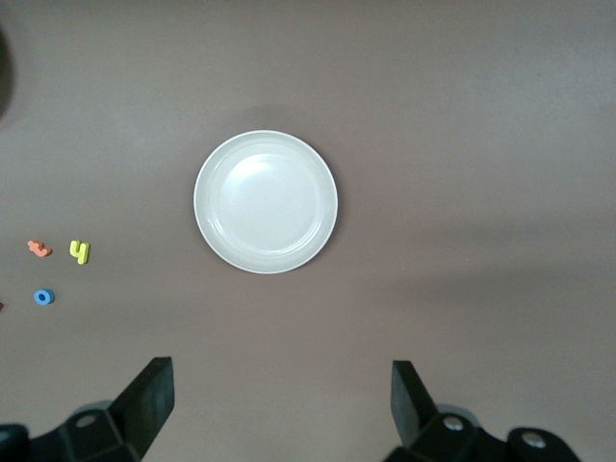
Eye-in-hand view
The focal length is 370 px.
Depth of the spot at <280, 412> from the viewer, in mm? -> approx. 599 millimeters
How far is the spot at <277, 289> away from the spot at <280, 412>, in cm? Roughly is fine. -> approx. 21 centimeters
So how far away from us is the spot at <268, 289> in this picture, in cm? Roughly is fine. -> approx. 56 centimeters
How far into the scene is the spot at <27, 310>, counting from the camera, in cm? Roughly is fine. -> approx. 59 centimeters
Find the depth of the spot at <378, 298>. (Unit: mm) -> approx. 556 millimeters
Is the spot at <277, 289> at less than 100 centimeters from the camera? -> yes
